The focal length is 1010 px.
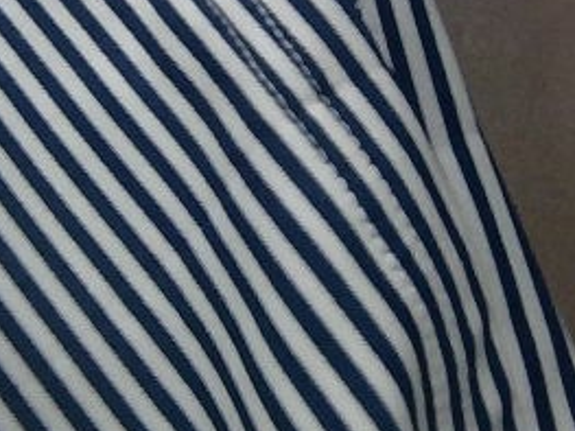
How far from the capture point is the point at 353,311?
0.167 meters

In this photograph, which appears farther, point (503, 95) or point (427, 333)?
point (503, 95)

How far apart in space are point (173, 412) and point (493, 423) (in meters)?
0.053

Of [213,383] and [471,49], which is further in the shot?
[471,49]

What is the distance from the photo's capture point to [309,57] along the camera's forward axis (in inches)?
7.15

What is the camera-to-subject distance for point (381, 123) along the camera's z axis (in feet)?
0.585

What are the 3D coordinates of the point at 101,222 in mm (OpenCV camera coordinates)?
(-33, 1, 178)

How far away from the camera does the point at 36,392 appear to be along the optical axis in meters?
0.170

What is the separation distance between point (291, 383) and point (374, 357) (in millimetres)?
14

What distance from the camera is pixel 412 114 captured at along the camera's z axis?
183 millimetres

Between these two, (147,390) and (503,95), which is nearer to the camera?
(147,390)

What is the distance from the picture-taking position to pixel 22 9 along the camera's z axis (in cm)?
18.7

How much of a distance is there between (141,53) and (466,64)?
0.203 ft

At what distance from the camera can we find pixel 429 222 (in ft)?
0.575

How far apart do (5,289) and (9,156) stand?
0.081 ft

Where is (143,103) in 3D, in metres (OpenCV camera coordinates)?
(-0.026, -0.020, 0.183)

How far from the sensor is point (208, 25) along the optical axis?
0.185 m

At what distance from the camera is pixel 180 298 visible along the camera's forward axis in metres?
0.174

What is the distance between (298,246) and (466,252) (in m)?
0.031

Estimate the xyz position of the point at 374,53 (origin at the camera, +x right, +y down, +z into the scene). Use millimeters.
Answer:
(16, -30, 185)

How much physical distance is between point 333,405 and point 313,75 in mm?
58
